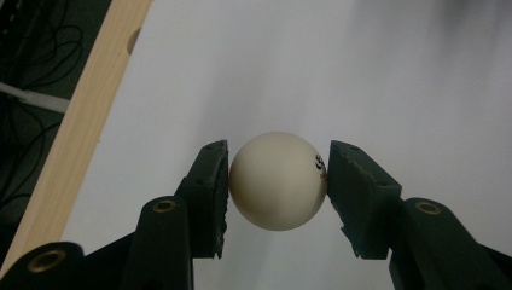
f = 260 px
(1) Tell me the distance between the camera and the white ball. Reply in plain English.
Solution: From the viewpoint of this photo, the white ball is 83 mm away.
(2) To pick up the white ball, how wide is it across? Reply in plain English.
Solution: The physical width of the white ball comes out to 34 mm.
